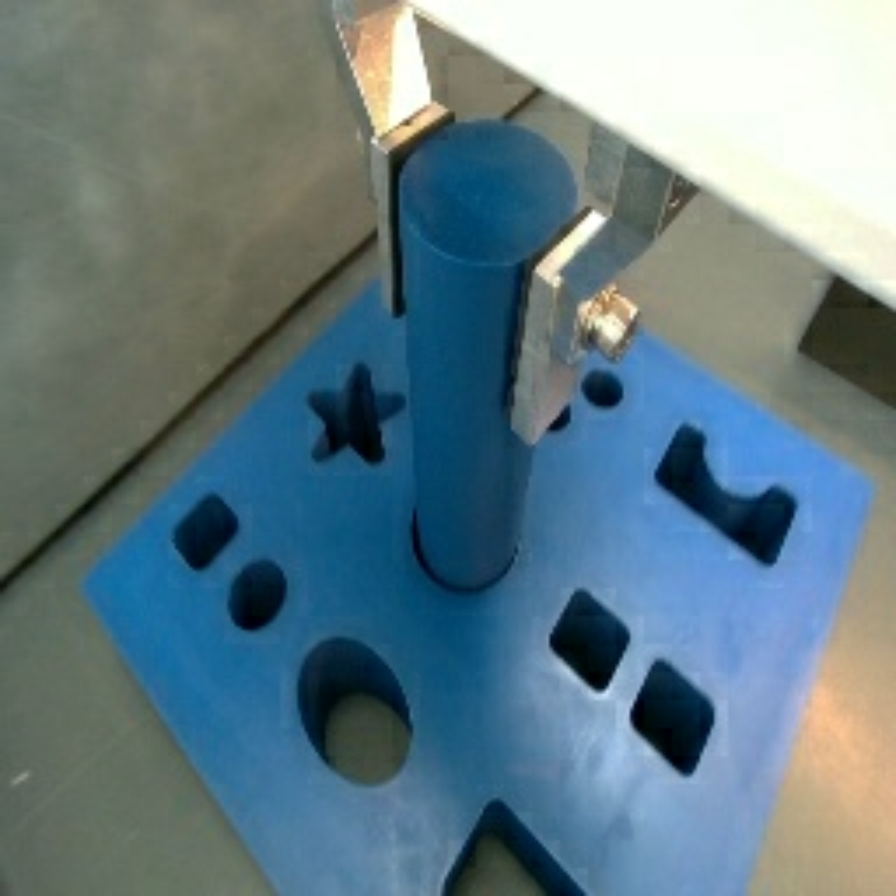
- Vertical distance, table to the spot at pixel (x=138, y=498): 0.0 centimeters
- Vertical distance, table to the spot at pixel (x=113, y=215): 6.8 centimeters
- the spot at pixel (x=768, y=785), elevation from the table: 4.7 centimeters
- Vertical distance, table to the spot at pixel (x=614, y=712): 4.8 centimeters
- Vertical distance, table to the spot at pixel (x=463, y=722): 4.8 centimeters
